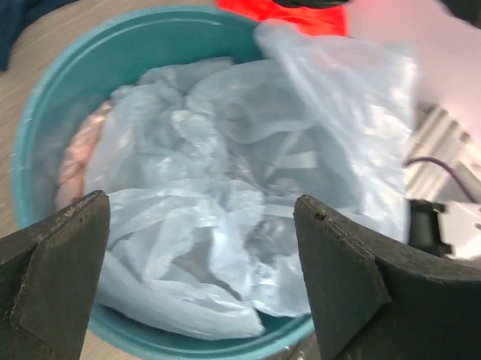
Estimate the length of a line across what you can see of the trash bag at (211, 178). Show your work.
Actual span ≈ 23.1 cm
Edge pixels: (88, 171), (403, 191)
Span in the image = √((403 - 88)² + (191 - 171)²) = 316 px
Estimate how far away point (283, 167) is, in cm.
29.7
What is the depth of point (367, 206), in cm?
21.4
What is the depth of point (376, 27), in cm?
68.4
